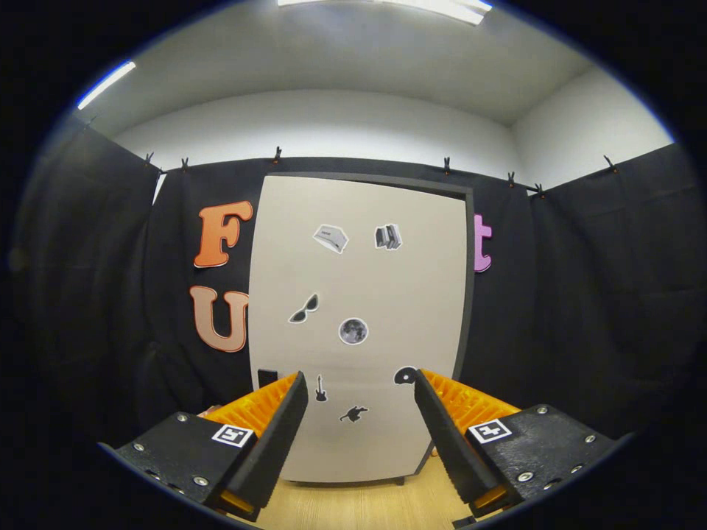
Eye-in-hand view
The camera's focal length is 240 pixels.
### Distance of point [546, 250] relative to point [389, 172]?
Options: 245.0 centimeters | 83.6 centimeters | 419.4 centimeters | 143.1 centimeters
83.6 centimeters

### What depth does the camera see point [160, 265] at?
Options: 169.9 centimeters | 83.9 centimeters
83.9 centimeters

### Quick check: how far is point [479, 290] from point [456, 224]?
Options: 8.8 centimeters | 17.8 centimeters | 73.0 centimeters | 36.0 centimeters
73.0 centimeters

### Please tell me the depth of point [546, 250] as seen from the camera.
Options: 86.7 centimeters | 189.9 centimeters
86.7 centimeters

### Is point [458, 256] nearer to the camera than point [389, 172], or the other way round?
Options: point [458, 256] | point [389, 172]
point [458, 256]

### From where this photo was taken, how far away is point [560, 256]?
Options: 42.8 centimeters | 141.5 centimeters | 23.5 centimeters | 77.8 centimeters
77.8 centimeters

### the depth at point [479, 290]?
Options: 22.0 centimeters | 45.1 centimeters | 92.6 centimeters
92.6 centimeters

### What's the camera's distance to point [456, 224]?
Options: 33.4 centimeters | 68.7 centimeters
33.4 centimeters

